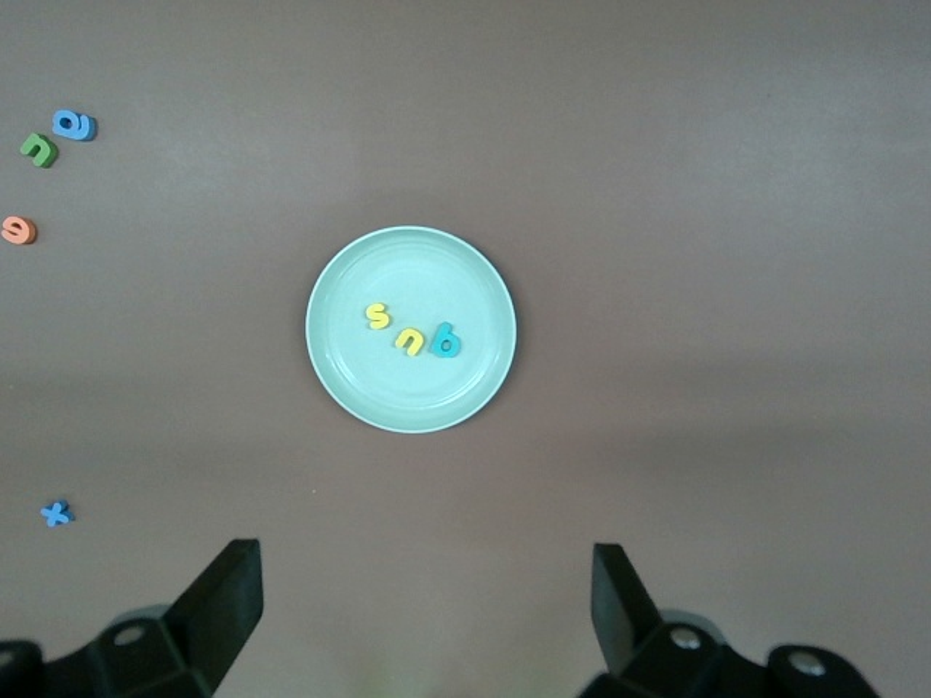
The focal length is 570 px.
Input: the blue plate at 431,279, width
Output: 7.9 inches
